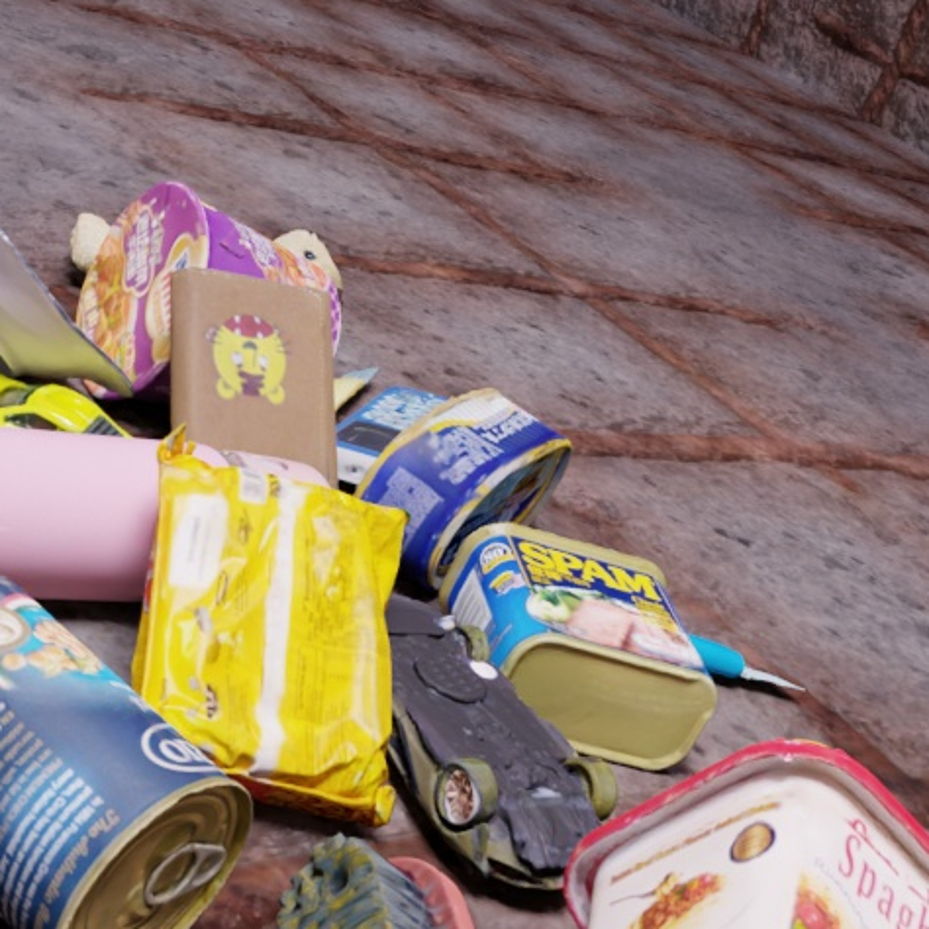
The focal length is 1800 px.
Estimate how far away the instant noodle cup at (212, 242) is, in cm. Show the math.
Edge pixels: (79, 291), (340, 289)
True size ≈ 13.0 cm
Size in the image = √((340 - 79)² + (291 - 289)²) = 261 px
Depth = focal length × true size / size in the image = 1800 × 13.0 / 261 = 89.7 cm
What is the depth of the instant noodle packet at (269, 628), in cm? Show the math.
Edge pixels: (272, 459), (272, 802)
True size ≈ 12.4 cm
Size in the image = 802 - 459 = 343 px
Depth = focal length × true size / size in the image = 1800 × 12.4 / 343 = 65.1 cm
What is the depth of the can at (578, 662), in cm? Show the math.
Edge pixels: (471, 533), (697, 739)
True size ≈ 13.1 cm
Size in the image = √((697 - 471)² + (739 - 533)²) = 306 px
Depth = focal length × true size / size in the image = 1800 × 13.1 / 306 = 77.1 cm
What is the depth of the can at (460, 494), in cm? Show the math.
Edge pixels: (401, 565), (570, 441)
True size ≈ 9.9 cm
Size in the image = √((570 - 401)² + (565 - 441)²) = 210 px
Depth = focal length × true size / size in the image = 1800 × 9.9 / 210 = 84.9 cm
